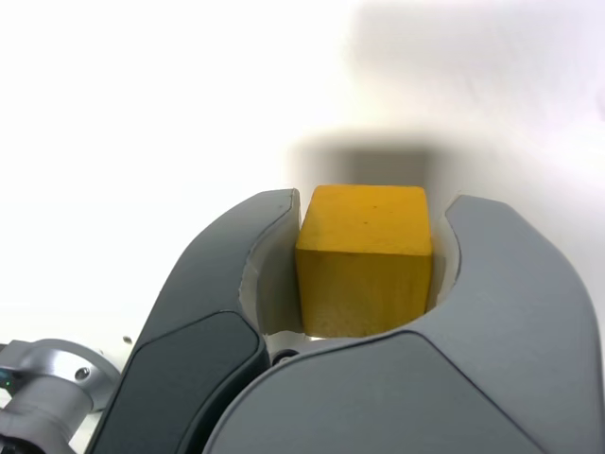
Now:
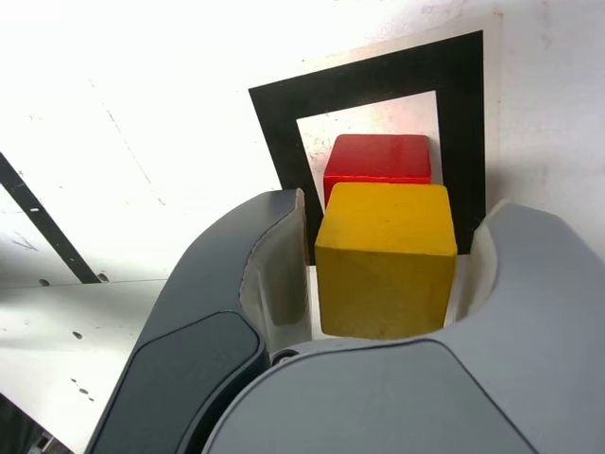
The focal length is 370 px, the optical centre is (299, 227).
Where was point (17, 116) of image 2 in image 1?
hidden
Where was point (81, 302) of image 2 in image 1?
hidden
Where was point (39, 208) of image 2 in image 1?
hidden
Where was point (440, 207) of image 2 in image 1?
moved
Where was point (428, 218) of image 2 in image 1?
moved
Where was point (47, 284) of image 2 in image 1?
hidden
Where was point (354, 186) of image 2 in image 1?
moved
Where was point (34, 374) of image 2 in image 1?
out of view
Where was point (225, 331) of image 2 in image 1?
on the gripper
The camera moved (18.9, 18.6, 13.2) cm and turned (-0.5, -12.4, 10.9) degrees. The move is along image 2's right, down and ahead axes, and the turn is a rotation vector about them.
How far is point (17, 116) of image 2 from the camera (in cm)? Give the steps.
Same point in image 1: hidden, so can't triangulate
Depth by eye ~ 20.6 cm
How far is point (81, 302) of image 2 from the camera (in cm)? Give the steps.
Same point in image 1: hidden, so can't triangulate
Depth by eye ~ 30.4 cm
